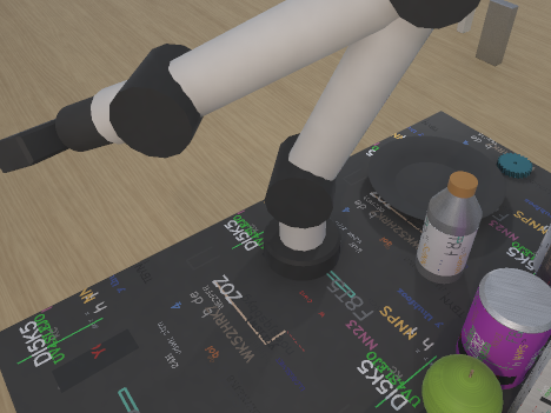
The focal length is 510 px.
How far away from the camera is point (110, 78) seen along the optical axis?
94.67 inches

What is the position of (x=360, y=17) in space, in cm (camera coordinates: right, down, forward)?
(6.8, -15.0, 39.8)

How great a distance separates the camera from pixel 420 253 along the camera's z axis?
619 millimetres

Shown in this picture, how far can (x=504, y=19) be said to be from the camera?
90.71 inches

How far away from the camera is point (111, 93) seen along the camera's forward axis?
48.3 cm

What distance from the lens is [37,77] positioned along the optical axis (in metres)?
2.418

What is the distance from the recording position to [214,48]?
43.3 centimetres

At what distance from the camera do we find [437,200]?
0.569 meters

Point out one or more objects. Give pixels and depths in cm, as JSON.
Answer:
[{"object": "bottle", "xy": [449, 230], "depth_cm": 56.1}, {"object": "gear", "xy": [515, 165], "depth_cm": 76.8}]

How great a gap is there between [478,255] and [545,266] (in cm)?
14.1

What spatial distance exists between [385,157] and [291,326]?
1.055 feet

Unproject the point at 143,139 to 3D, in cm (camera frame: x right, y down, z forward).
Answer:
(-11.8, -6.0, 46.4)

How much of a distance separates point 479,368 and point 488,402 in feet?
0.098

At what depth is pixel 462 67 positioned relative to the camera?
2451 mm

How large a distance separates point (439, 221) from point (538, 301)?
13.4cm
